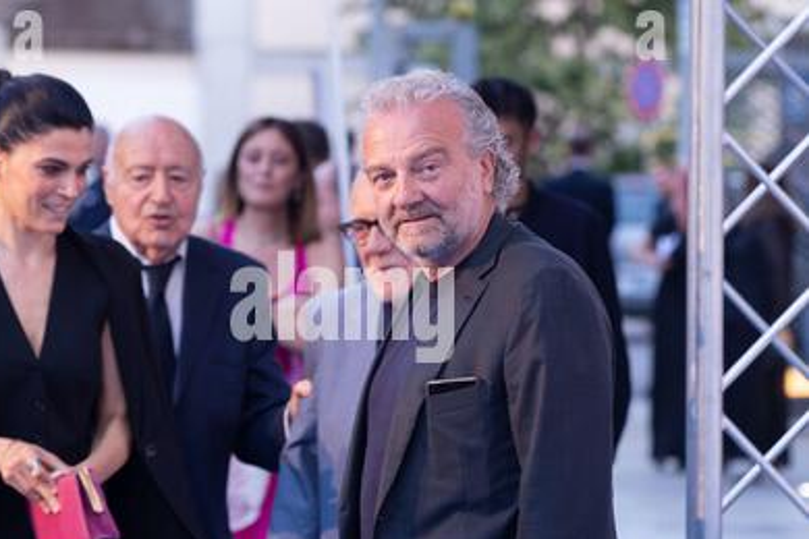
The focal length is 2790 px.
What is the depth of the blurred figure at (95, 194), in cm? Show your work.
Opposite edges: (107, 131), (79, 230)
Actual size ~ 33.6 cm
Size in pixels = sqrt((107 - 79)**2 + (230 - 131)**2) = 103 px
Depth = focal length * actual size / size in pixels = 2790 * 33.6 / 103 = 910.1 cm
